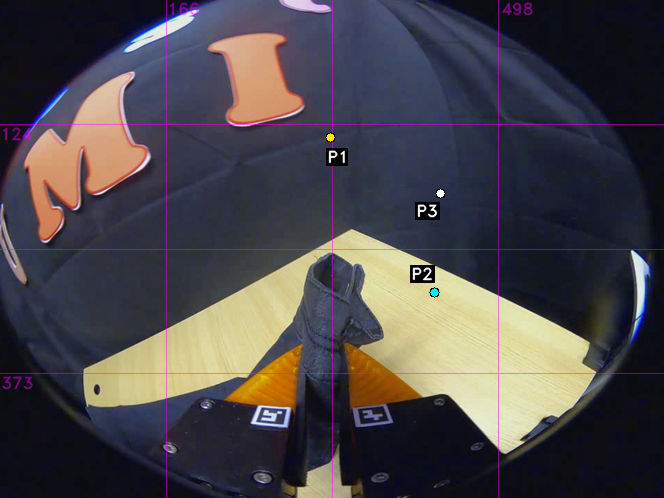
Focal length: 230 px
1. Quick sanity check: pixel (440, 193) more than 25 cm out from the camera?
yes
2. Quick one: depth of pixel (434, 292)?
approximately 31 cm
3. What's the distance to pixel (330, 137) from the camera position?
approximately 42 cm
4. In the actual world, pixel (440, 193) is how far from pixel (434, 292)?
approximately 39 cm
